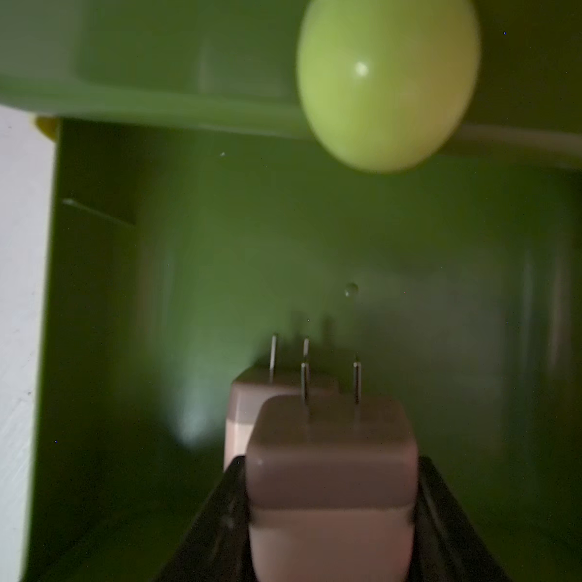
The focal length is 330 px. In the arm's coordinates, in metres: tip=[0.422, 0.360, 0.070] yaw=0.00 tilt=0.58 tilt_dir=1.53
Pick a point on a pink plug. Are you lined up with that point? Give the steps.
Pink plug: at (331, 438)
Spot straight below the gripper: (341, 476)
Error right in the picture ≈ -0.003 m
Error up in the picture ≈ 0.016 m
Picture right, in the arm's axes = (cos(yaw), sin(yaw)) = (cos(0.00), sin(0.00)) = (1.000, 0.000)
Picture up, in the arm's axes = (-sin(yaw), cos(yaw)) = (0.000, 1.000)
Move = error right * picture right + error up * picture up = -0.003 * (1.000, 0.000) + 0.016 * (0.000, 1.000) = (-0.003, 0.016) m
Goal = tip + move = (0.422, 0.360) + (-0.003, 0.016) = (0.419, 0.376) m
Distance to move = sqrt((-0.003)^2 + 0.016^2) = 0.016 m
Lined up (within 0.02 m)? 0.016 < 0.02, so yes
